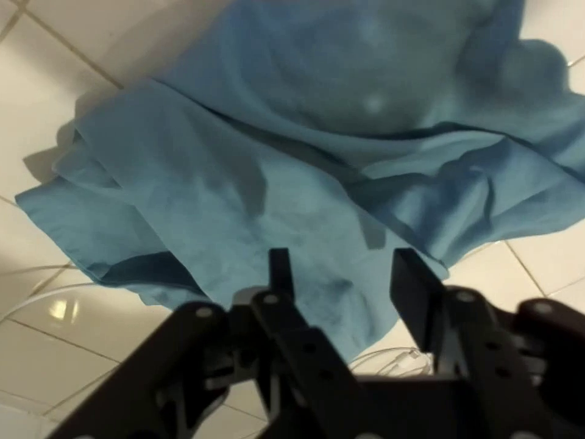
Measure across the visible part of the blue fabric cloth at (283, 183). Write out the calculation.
True size ~ 28.4 cm
Edges: (113, 285), (527, 40)
Size in pixels = sqrt((527 - 113)**2 + (285 - 40)**2) = 481 px
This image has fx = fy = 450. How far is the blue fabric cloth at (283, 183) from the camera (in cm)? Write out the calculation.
Depth = focal length * true size / size in pixels = 450 * 28.4 / 481 = 26.6 cm
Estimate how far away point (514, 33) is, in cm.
23.5
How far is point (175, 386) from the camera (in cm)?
9.5
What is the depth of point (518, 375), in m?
0.09
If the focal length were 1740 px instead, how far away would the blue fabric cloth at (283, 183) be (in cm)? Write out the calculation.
Depth = focal length * true size / size in pixels = 1740 * 28.4 / 481 = 102.7 cm
